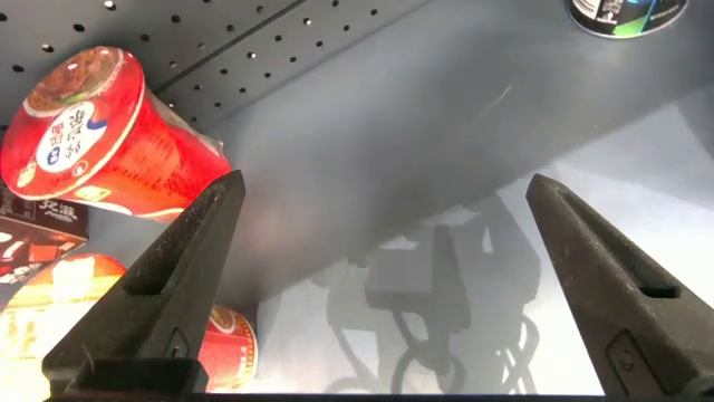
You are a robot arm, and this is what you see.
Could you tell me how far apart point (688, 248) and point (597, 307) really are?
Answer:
0.157 m
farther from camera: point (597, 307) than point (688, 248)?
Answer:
Nope
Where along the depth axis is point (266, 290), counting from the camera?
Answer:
0.249 m
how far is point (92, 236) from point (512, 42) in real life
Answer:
0.366 m
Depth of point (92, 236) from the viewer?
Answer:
0.306 m
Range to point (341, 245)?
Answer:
0.247 m
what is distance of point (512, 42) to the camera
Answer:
0.267 m
